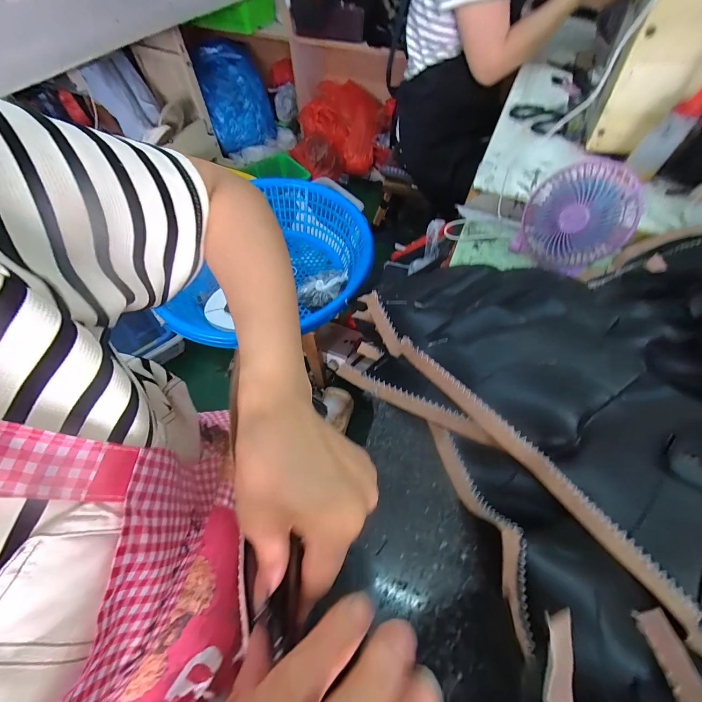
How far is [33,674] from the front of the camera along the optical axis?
145 millimetres

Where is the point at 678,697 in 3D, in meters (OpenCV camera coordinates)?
(0.189, 0.200, 0.174)

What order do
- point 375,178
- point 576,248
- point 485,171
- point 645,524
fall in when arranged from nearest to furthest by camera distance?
point 645,524
point 576,248
point 485,171
point 375,178

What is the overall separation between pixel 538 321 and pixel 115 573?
35.5 centimetres

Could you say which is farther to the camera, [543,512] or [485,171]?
[485,171]

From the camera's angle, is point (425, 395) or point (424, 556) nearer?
point (424, 556)

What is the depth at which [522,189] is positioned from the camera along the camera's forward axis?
52.5 cm

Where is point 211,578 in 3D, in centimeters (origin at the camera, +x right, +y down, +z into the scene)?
(-13.1, 21.4, 28.3)

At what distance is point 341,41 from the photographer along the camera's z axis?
1.254 metres

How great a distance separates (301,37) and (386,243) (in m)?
0.944

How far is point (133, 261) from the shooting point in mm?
200

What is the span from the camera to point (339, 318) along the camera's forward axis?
0.997 metres

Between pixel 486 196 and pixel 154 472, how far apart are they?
0.599 metres

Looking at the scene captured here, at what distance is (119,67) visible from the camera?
116.7 cm

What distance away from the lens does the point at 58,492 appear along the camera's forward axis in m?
0.148

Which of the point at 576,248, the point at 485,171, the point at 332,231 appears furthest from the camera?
the point at 332,231

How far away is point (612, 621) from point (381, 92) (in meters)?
1.939

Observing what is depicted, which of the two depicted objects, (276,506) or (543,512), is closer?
(276,506)

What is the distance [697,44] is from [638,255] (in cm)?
30.6

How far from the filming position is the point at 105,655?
16.5 centimetres

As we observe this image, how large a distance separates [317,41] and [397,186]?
0.817 meters

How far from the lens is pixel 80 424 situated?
0.540 feet

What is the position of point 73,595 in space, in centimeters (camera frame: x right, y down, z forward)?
(-14.6, 12.9, 15.8)
